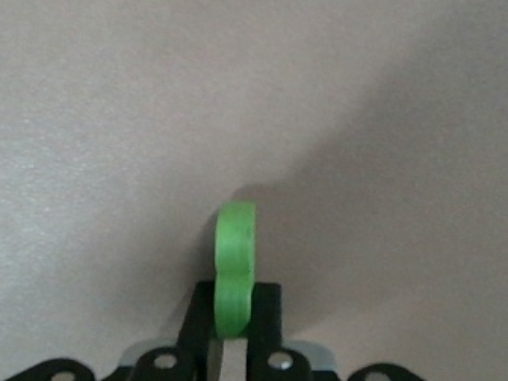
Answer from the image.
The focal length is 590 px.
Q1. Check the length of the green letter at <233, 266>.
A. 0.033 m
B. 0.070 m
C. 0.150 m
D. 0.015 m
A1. A

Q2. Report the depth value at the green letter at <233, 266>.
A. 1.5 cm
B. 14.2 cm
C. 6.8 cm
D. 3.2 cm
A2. B

